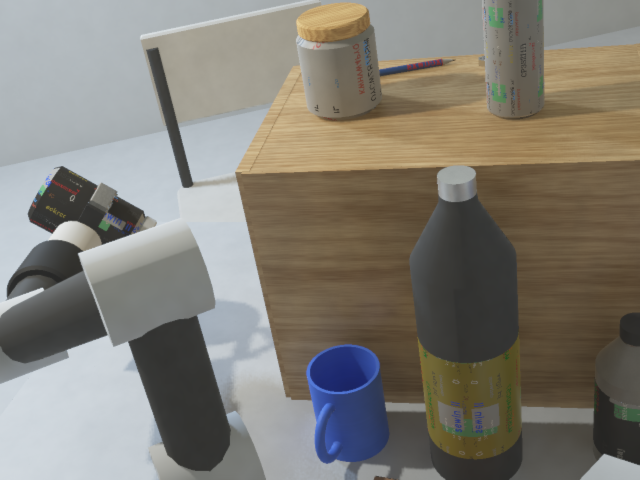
depth of the jar @ 338,61: 82.8 cm
depth excess of the mug @ 351,410 over the bottle @ 468,335: 11.2 cm
sensor-to-spot at 470,440 distance: 78.2 cm
est. distance the spot at 31,21 to the spot at 218,463: 299.7 cm
distance between the bottle @ 468,335 and the spot at 302,175: 20.7 cm
farthest of the spot at 302,175 and the spot at 31,21: The spot at 31,21
